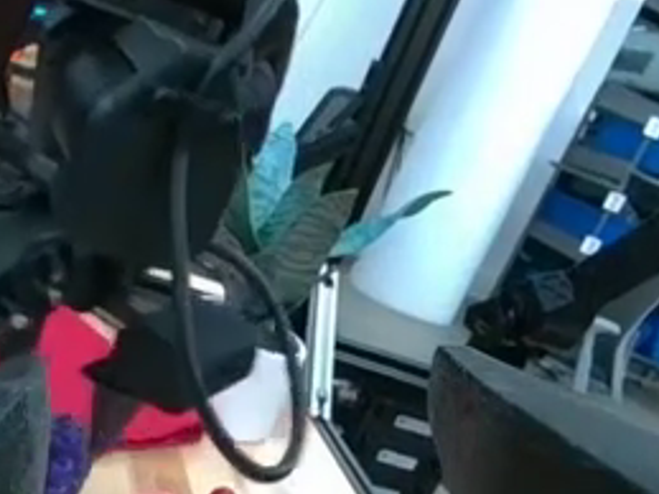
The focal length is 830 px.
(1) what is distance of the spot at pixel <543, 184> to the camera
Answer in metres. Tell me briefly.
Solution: The spot at pixel <543, 184> sits 5.26m from the camera.
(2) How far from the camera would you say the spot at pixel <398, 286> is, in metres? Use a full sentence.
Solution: Along the camera's viewing axis, the spot at pixel <398, 286> is 5.09m out.
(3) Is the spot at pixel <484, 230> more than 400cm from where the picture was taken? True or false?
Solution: True.
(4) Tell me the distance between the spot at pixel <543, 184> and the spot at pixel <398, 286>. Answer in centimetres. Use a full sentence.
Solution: A straight line from the spot at pixel <543, 184> to the spot at pixel <398, 286> would be 106cm long.
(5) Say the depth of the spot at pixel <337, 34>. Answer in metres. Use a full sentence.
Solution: Along the camera's viewing axis, the spot at pixel <337, 34> is 4.97m out.
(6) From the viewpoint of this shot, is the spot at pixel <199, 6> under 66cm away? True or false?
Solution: True.
